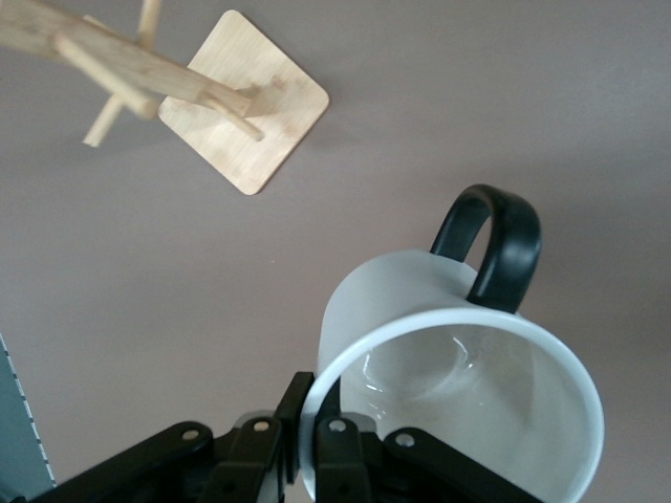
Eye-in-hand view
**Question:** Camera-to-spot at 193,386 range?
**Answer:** about 0.601 metres

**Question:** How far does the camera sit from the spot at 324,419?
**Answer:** about 0.124 metres

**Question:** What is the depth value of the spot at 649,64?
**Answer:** about 0.443 metres

